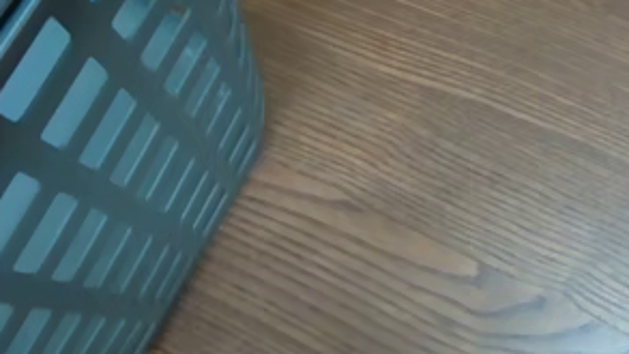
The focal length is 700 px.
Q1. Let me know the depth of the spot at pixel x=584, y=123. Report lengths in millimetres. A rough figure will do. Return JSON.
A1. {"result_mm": 392}

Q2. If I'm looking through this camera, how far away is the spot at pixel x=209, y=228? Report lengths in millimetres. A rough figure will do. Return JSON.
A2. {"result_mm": 390}

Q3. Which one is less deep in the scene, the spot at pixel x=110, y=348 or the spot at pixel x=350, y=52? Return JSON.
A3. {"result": "spot at pixel x=110, y=348"}

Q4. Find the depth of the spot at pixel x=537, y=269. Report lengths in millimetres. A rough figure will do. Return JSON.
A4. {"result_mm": 373}

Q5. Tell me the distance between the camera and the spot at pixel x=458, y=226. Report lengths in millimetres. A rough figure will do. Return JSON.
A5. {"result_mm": 387}

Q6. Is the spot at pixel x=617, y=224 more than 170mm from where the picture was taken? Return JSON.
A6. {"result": true}

